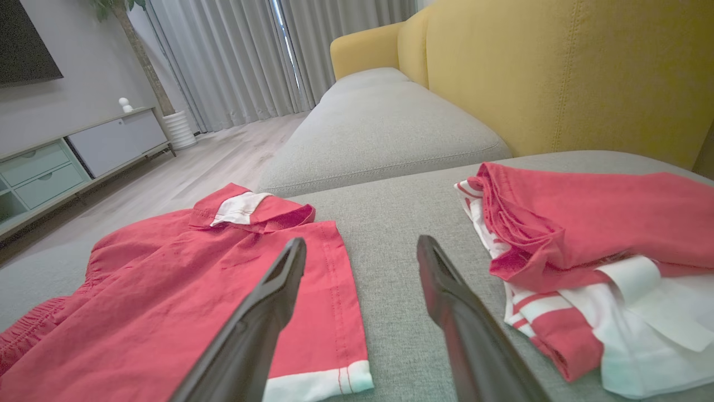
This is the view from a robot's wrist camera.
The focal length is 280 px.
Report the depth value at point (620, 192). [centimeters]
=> 19.7
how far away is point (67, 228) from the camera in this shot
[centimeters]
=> 162.1
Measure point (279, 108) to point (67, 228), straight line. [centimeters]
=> 253.5
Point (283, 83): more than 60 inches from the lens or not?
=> Yes.
